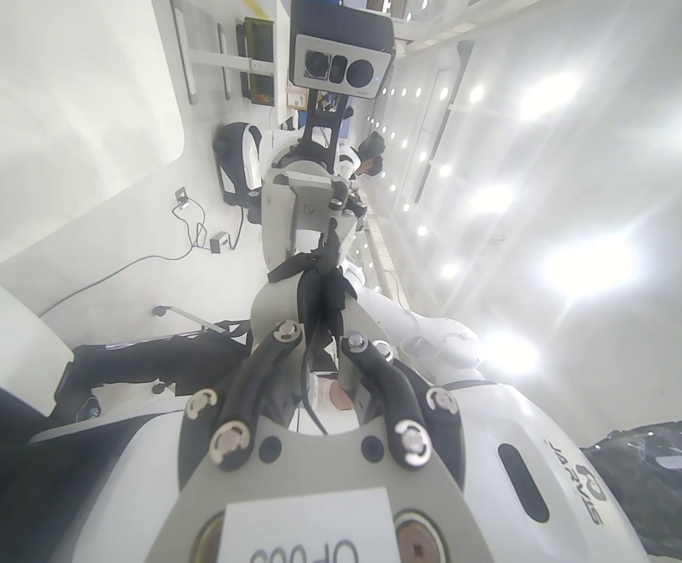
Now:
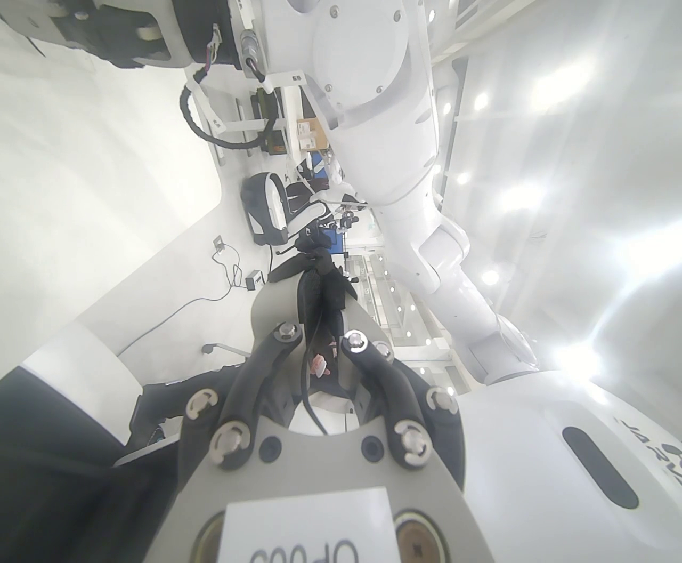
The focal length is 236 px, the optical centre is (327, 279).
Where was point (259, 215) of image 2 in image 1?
[232, 171]
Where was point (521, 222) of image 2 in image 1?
[487, 223]
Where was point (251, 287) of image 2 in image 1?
[216, 249]
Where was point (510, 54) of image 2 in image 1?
[513, 50]
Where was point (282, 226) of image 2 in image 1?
[257, 187]
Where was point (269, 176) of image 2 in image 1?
[249, 128]
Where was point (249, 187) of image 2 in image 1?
[223, 137]
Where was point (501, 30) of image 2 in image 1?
[511, 20]
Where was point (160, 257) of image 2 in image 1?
[106, 203]
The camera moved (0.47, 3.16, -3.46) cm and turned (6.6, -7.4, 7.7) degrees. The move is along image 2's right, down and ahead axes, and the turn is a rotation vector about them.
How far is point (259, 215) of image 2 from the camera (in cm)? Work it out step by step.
Same point in image 1: (232, 171)
Lens distortion: small
With the camera's turn undone = (232, 171) rotated by (-6.6, 7.4, -7.7) degrees = (258, 217)
Shift in y = 217 − 215 = 2 px, too small to triangulate
Estimated depth ≈ 228.9 cm
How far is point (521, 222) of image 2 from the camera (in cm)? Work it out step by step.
Same point in image 1: (487, 223)
Lens distortion: small
With the camera's turn undone = (487, 223) rotated by (-6.6, 7.4, -7.7) degrees = (522, 222)
Shift in x = 522 − 521 = 1 px, too small to triangulate
Estimated depth ≈ 428.5 cm
